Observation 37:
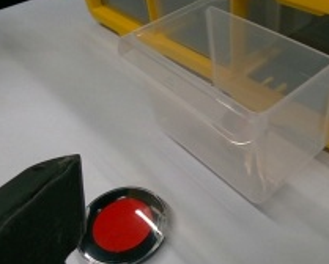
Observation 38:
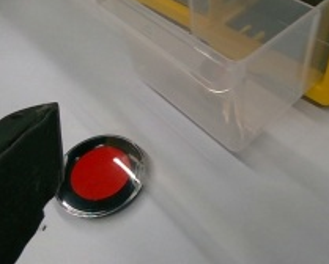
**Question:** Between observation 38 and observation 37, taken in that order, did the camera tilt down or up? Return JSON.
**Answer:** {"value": "up"}

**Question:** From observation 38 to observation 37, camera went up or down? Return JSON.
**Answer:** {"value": "up"}

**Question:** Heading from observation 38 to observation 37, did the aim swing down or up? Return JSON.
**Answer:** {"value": "up"}

